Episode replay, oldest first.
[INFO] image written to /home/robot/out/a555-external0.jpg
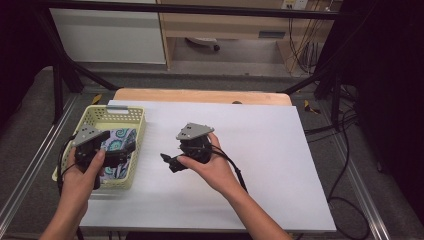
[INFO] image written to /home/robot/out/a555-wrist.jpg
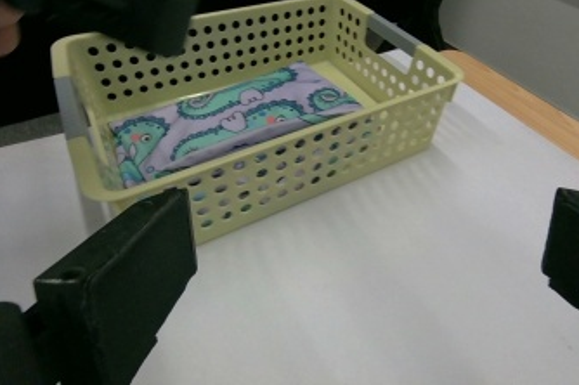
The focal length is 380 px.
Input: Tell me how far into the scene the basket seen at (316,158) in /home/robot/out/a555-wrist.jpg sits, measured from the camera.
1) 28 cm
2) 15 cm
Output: 1
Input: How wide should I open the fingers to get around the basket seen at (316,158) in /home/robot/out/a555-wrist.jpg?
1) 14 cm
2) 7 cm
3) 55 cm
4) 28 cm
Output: 4
